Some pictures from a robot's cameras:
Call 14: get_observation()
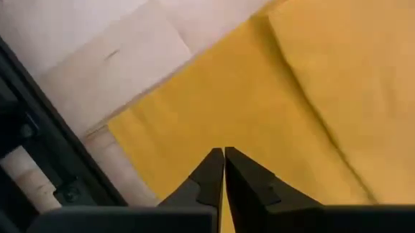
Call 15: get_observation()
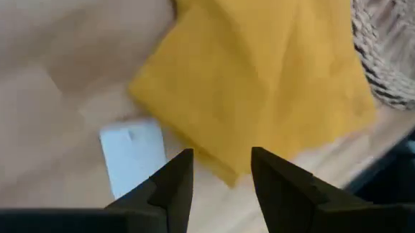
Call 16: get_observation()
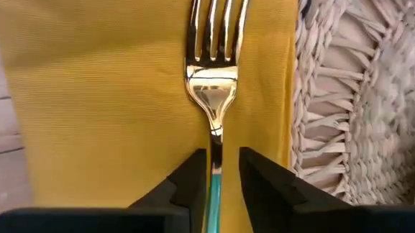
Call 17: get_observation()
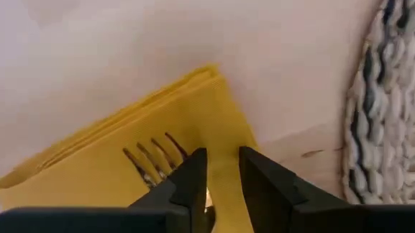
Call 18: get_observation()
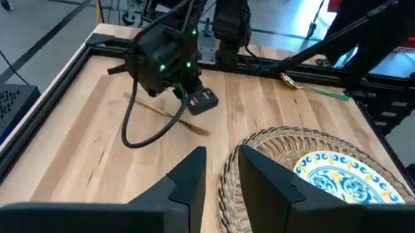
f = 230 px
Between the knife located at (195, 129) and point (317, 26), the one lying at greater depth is point (317, 26).
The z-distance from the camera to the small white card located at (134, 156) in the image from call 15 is 0.144 m.
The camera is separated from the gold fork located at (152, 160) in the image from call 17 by 0.113 m.
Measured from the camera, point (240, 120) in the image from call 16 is 0.113 m away.
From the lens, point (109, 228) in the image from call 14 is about 0.034 m away.
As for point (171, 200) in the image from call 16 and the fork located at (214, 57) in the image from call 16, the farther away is the fork located at (214, 57) in the image from call 16.
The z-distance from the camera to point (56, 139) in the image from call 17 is 0.118 m.
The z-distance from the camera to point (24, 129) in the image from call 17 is 0.117 m.
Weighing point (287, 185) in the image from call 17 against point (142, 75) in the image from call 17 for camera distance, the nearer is point (287, 185) in the image from call 17.
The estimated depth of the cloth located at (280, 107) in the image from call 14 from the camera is 0.155 m.
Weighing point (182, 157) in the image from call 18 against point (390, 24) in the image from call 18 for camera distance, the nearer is point (182, 157) in the image from call 18.
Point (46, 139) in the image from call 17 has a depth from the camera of 0.119 m.
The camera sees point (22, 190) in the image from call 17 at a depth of 0.113 m.
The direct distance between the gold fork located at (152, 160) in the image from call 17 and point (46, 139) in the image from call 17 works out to 0.058 m.
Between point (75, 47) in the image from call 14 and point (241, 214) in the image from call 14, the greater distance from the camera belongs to point (75, 47) in the image from call 14.
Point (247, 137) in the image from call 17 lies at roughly 0.113 m from the camera.
